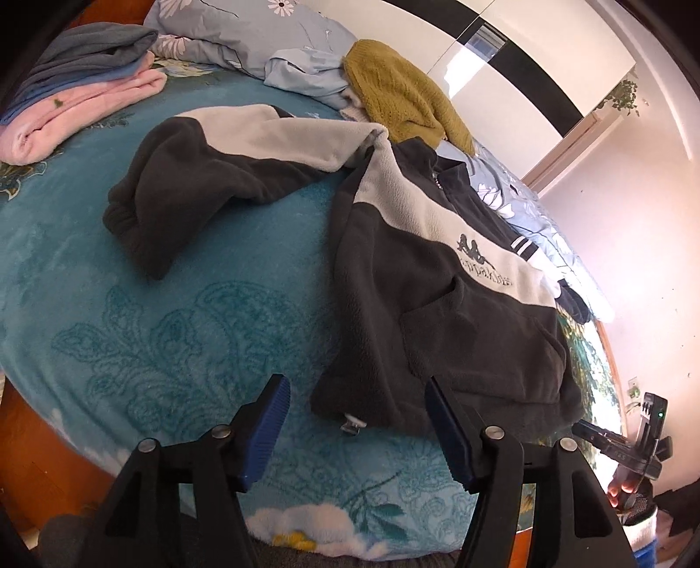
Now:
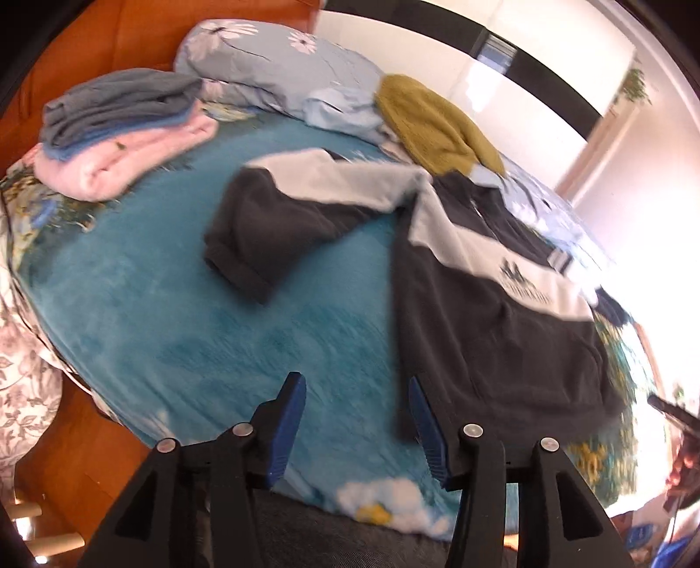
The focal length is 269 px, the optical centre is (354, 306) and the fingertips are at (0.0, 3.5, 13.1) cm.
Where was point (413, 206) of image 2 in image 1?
[364, 167]
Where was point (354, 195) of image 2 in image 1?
[295, 153]
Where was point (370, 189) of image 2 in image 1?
[315, 146]
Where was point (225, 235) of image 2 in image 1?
[127, 194]
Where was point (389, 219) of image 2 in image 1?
[334, 182]
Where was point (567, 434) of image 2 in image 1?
[517, 429]
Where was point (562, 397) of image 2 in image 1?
[519, 389]
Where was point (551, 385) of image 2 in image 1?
[506, 374]
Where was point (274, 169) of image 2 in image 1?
[206, 121]
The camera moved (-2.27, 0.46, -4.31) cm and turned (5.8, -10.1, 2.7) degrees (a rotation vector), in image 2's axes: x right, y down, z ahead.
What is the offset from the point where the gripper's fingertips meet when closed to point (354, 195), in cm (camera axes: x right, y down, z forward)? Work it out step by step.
Match in image 1: (295, 153)
Lens distortion: too large to triangulate
Depth ≈ 31.2 cm
Right of the camera ≈ 0.0 cm
Down from the camera ≈ -13.7 cm
From the fingertips = (right, down, depth) - fingertips = (0.0, -13.7, 31.2) - (0.0, 3.5, 13.1) = (0.0, -17.2, 18.1) cm
Between the fingers? no
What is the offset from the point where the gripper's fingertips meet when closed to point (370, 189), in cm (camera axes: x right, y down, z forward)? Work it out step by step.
Match in image 1: (315, 146)
Lens distortion: too large to triangulate
Depth ≈ 31.0 cm
Right of the camera ≈ 2.0 cm
Down from the camera ≈ -14.5 cm
From the fingertips = (right, down, depth) - fingertips = (2.0, -14.5, 31.0) - (0.0, 3.5, 13.1) = (2.0, -18.0, 17.9) cm
Between the fingers? no
